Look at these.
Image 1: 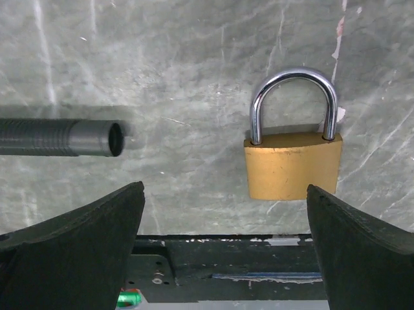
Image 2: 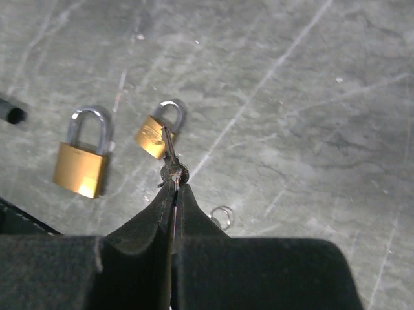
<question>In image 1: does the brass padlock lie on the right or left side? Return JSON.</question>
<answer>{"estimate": "right"}</answer>
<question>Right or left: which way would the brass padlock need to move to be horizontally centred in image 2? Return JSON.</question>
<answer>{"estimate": "right"}</answer>
